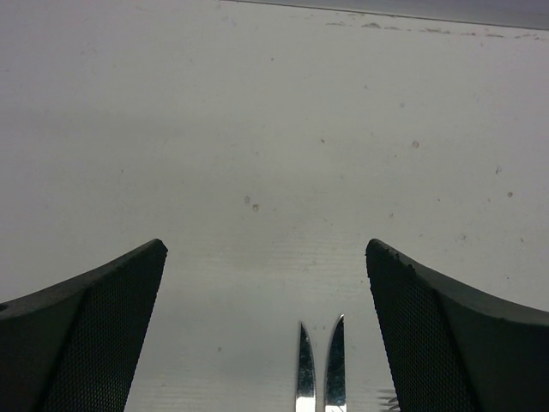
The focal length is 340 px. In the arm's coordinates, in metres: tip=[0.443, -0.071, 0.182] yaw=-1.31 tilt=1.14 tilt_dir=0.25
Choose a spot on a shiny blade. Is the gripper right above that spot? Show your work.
Shiny blade: pixel (334, 396)
Where the gripper would land: (262, 289)
Gap right in the picture ≈ 0.064 m
Gap up in the picture ≈ -0.091 m
Picture right, in the arm's axes = (cos(yaw), sin(yaw)) = (cos(-1.31), sin(-1.31)) = (0.258, -0.966)
Picture up, in the arm's axes = (-sin(yaw), cos(yaw)) = (0.966, 0.258)
Move = gap right × picture right + gap up × picture up = 0.064 × (0.258, -0.966) + (-0.091) × (0.966, 0.258) = (-0.071, -0.085) m
Goal = tip + move = (0.443, -0.071) + (-0.071, -0.085) = (0.372, -0.156) m
Distance to move = √((-0.071)² + (-0.085)²) = 0.111 m
Lined up (within 0.02 m)? 0.111 ≥ 0.02, so no
